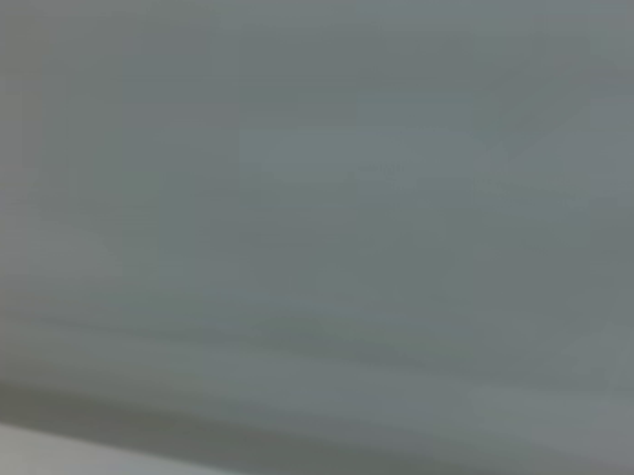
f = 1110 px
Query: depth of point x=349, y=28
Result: About 20.6 in.
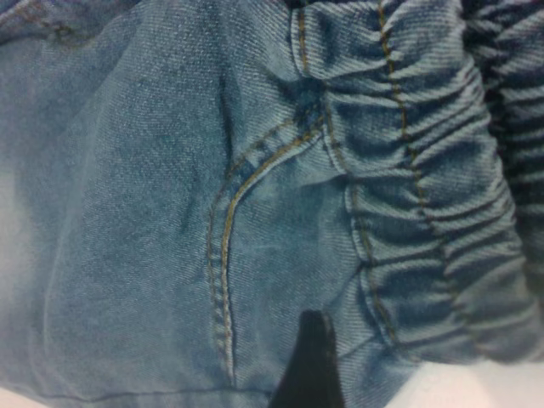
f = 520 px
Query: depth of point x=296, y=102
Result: About 6.3 in.
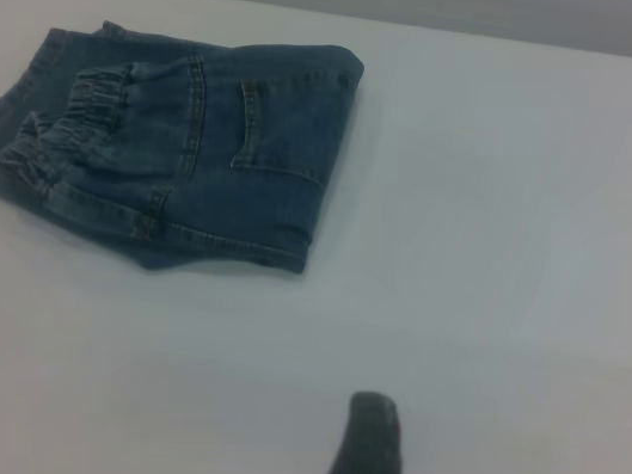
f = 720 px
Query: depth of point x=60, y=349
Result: About 20.3 in.
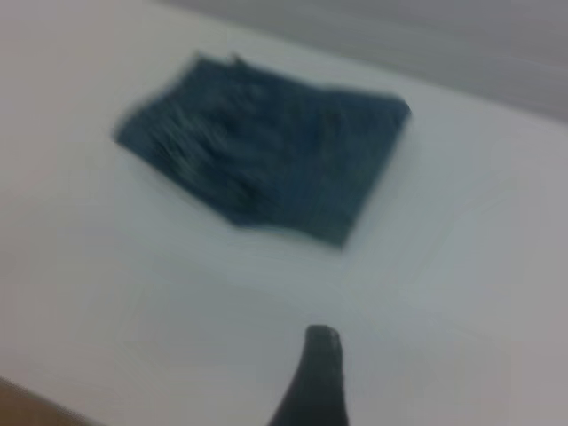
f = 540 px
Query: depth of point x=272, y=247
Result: About 22.3 in.
